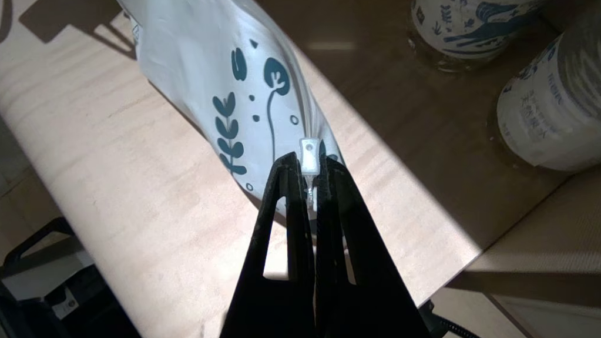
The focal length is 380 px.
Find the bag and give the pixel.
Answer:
[204, 56]

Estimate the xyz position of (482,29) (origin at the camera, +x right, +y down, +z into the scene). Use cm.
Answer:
(10.0, -7.6, 21.5)

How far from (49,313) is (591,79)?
1.946ft

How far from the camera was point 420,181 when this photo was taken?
24.8 cm

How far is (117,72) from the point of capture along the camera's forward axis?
0.265 meters

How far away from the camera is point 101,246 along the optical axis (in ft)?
0.779

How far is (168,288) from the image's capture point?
22.8 centimetres

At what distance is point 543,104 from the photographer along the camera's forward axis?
0.196m

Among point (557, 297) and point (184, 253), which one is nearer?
point (557, 297)

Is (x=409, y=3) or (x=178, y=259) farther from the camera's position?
(x=409, y=3)

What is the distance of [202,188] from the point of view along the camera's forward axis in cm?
24.5

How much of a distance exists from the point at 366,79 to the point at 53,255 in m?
0.746

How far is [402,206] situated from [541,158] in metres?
0.080

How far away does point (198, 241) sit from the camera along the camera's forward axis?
23.6 centimetres

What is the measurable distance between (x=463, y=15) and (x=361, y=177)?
4.21 inches

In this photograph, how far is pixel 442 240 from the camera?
0.784 ft

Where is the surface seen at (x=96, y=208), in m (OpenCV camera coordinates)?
(-0.136, 0.026, 0.241)

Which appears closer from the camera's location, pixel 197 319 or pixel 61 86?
pixel 197 319
